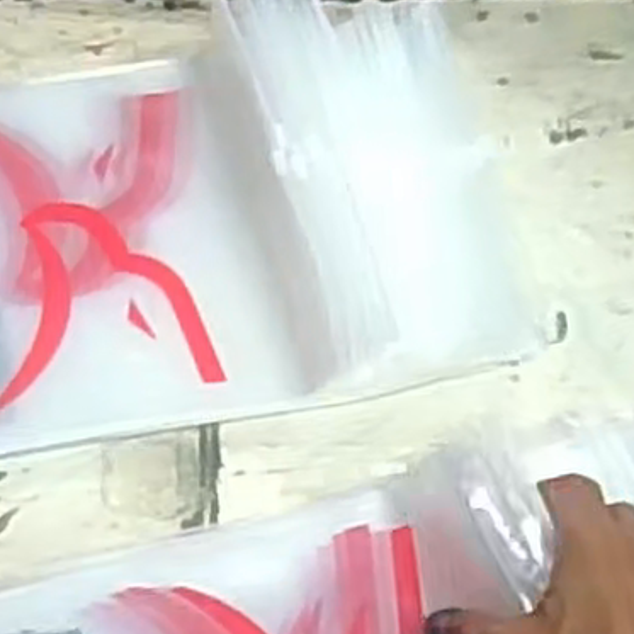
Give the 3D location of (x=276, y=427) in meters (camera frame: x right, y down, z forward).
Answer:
(-0.020, 0.053, 0.587)

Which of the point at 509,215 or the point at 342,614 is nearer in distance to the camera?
the point at 342,614

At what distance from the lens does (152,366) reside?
580mm

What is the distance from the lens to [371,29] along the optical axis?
62.9 cm

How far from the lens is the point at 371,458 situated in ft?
1.916

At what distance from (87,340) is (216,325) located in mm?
63

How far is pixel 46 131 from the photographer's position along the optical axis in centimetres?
62.5

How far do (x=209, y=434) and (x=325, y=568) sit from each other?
0.271ft

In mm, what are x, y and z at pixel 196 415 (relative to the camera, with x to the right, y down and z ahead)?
(-57, 47, 574)

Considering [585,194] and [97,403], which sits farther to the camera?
[585,194]

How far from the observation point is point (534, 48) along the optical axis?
694 mm

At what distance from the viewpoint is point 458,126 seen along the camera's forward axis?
24.43 inches

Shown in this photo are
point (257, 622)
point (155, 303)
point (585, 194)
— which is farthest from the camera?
point (585, 194)

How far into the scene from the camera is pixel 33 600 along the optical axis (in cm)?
53.1

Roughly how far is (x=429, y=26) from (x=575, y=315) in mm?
168

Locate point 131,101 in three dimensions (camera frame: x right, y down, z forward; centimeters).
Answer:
(-9.7, -11.4, 63.4)

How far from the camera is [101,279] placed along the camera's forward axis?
596 millimetres

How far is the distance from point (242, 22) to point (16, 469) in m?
0.239

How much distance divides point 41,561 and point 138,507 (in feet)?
0.164

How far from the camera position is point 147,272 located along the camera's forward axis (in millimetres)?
599

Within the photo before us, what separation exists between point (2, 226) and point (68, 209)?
35 mm

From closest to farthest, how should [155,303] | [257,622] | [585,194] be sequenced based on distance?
[257,622]
[155,303]
[585,194]
